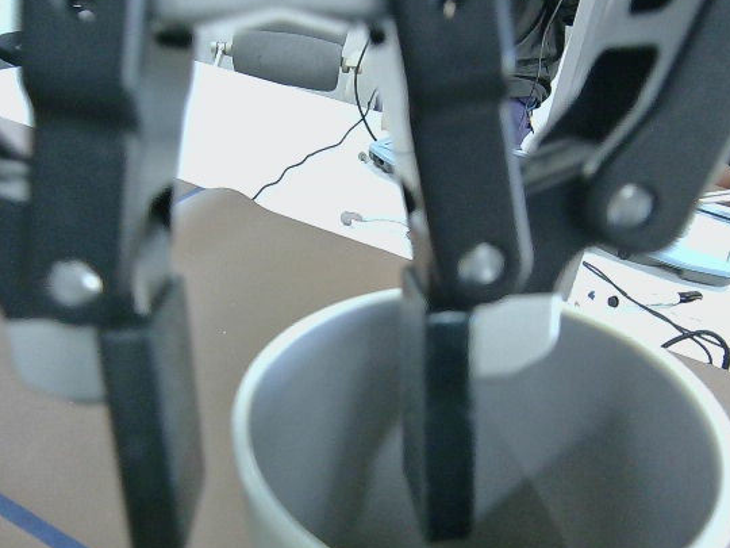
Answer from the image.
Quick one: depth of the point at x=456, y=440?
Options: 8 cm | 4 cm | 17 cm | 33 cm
8 cm

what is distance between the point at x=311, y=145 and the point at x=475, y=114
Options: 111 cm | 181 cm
111 cm

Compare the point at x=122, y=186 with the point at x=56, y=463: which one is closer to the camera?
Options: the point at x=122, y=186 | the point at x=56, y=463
the point at x=122, y=186

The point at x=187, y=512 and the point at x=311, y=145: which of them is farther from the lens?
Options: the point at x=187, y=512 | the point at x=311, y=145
the point at x=311, y=145

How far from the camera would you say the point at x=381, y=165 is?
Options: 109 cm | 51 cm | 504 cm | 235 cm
109 cm

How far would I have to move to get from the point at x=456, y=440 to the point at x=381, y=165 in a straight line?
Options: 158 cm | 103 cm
103 cm

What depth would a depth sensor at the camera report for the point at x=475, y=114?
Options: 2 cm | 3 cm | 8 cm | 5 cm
8 cm

